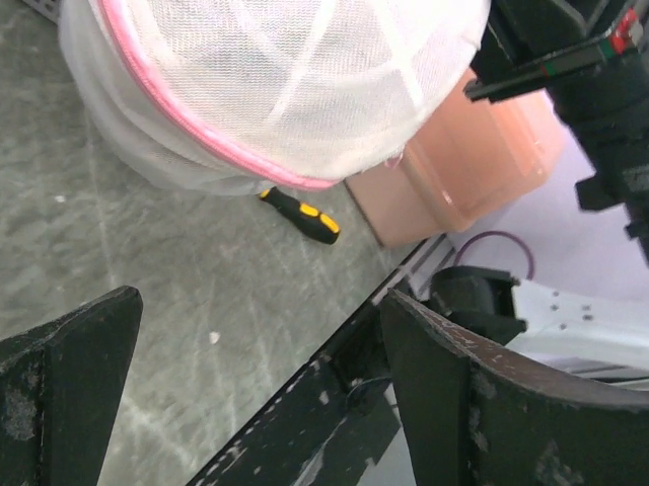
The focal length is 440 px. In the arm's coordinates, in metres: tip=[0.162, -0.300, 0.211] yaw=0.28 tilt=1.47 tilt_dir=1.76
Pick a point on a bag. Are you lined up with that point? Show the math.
Bag: at (284, 71)
Going straight down, the gripper lands at: (59, 392)
Gap right in the image ~ -0.017 m, ignoring height (the point only appears right of the landing spot because of the viewpoint)
Gap up in the image ~ 0.072 m
Image right, in the arm's axes = (cos(yaw), sin(yaw)) = (cos(0.28), sin(0.28)) = (0.961, 0.276)
Image up, in the arm's axes = (-sin(yaw), cos(yaw)) = (-0.276, 0.961)
Move = gap right * image right + gap up * image up = -0.017 * (0.961, 0.276) + 0.072 * (-0.276, 0.961) = (-0.036, 0.064) m
Target = tip + move = (0.162, -0.300) + (-0.036, 0.064) = (0.126, -0.236) m
Distance to move = sqrt((-0.036)**2 + 0.064**2) = 0.073 m
Lined up (within 0.02 m)? 0.073 >= 0.02, so no
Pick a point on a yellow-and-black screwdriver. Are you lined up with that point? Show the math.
Yellow-and-black screwdriver: at (301, 215)
Going straight down, the gripper lands at: (59, 392)
Gap right in the image ~ 0.185 m
Gap up in the image ~ 0.207 m
Image right, in the arm's axes = (cos(yaw), sin(yaw)) = (cos(0.28), sin(0.28)) = (0.961, 0.276)
Image up, in the arm's axes = (-sin(yaw), cos(yaw)) = (-0.276, 0.961)
Move = gap right * image right + gap up * image up = 0.185 * (0.961, 0.276) + 0.207 * (-0.276, 0.961) = (0.121, 0.250) m
Target = tip + move = (0.162, -0.300) + (0.121, 0.250) = (0.283, -0.050) m
Distance to move = sqrt(0.121**2 + 0.250**2) = 0.278 m
Lined up (within 0.02 m)? 0.278 >= 0.02, so no
